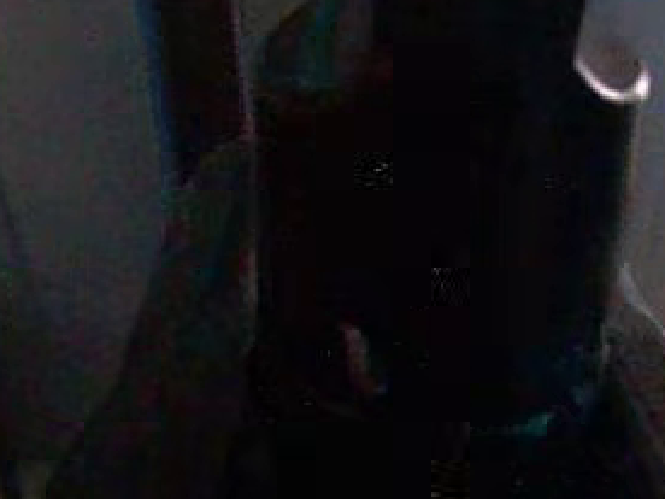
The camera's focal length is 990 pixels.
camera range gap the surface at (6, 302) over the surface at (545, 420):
613 millimeters.
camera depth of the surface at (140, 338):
69 millimeters.
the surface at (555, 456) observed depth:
64 millimeters.
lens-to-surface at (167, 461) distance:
59 millimeters.
